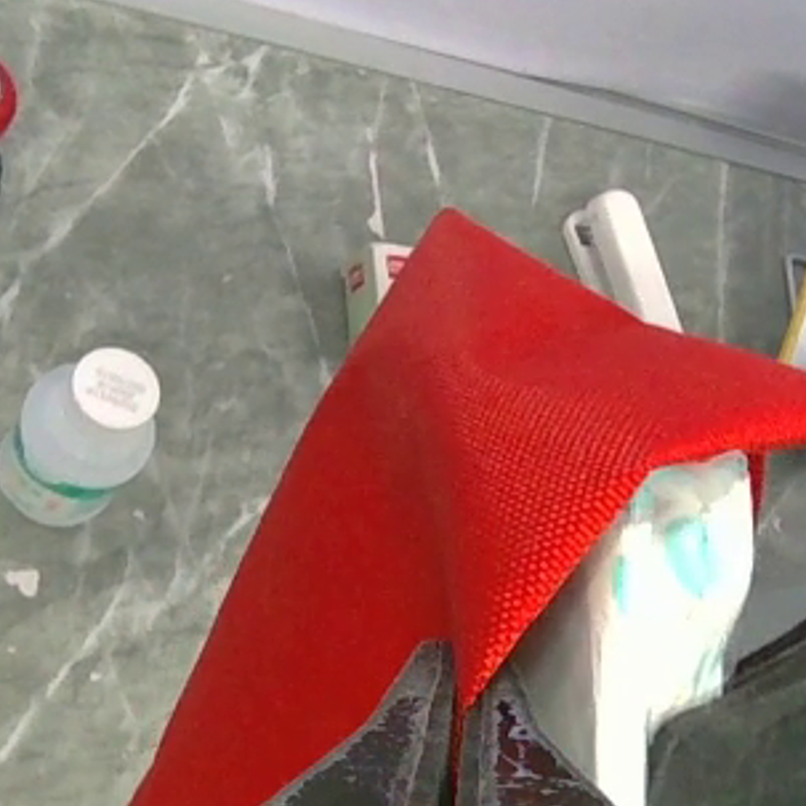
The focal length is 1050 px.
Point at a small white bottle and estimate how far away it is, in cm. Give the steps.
Location: (81, 440)
Edges: (33, 390), (129, 478)
Apparent span = √((129 - 33)² + (478 - 390)²) = 130 px
Physical span ≈ 4.4 cm
Distance = focal length · physical span / apparent span = 1050 · 4.4 / 130 = 35.5 cm
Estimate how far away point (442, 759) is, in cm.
10.7
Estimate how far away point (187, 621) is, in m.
0.442
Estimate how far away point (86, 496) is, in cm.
38.8
